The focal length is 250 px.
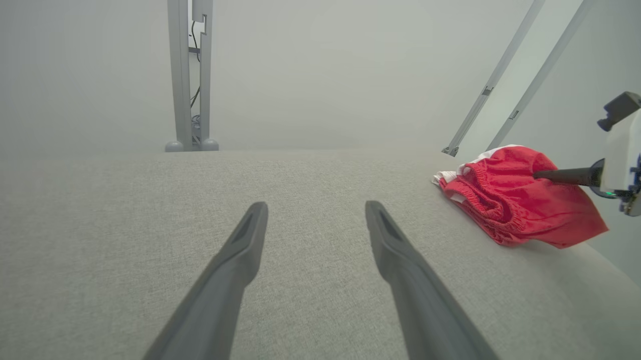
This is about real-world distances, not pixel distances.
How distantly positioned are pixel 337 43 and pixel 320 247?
0.549 m

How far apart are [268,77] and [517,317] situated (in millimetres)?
601

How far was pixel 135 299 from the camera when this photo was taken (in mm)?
152

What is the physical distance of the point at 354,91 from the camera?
0.695 meters

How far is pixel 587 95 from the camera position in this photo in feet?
2.384

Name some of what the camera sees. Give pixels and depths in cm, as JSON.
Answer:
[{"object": "bare pale wall", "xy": [350, 60], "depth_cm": 63.3}]

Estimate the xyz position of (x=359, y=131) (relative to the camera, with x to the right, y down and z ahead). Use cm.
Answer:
(12.6, -19.0, 79.8)

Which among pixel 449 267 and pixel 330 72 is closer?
pixel 449 267

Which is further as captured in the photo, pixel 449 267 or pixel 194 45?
pixel 194 45

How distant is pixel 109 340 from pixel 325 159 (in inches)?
12.86

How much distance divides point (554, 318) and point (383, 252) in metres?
0.287

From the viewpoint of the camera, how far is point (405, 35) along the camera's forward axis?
0.656 meters

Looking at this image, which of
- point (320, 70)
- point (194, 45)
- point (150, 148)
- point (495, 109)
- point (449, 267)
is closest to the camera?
point (449, 267)

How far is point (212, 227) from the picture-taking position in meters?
0.215

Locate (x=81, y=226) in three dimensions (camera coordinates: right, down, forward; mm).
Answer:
(-187, 29, 186)

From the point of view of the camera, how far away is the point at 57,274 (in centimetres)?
15.2

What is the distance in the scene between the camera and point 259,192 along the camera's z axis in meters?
0.271

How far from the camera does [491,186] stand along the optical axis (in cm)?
34.9
